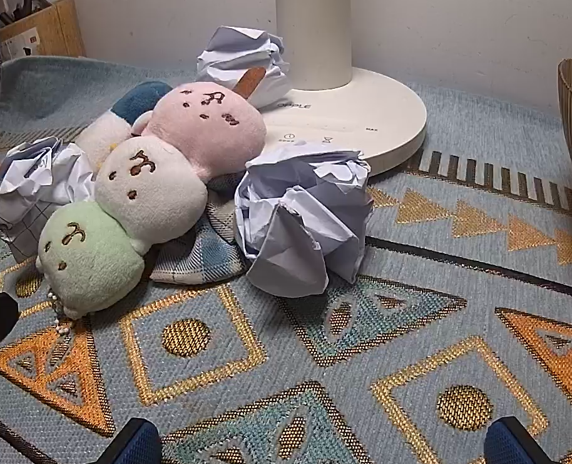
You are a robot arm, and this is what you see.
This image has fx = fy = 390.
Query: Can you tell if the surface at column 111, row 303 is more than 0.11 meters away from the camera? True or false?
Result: true
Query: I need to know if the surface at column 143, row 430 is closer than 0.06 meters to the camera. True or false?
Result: false
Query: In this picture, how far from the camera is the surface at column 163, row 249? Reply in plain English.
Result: The range from the camera to the surface at column 163, row 249 is 15.8 centimeters.
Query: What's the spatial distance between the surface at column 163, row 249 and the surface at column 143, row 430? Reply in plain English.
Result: The estimated distance from the surface at column 143, row 430 to the surface at column 163, row 249 is 8.1 centimeters.
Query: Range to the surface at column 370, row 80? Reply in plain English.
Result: In camera coordinates, the surface at column 370, row 80 has a depth of 25.9 centimeters.
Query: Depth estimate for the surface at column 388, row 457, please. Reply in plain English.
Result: Relative to the camera, the surface at column 388, row 457 sits at a depth of 9.5 centimeters.
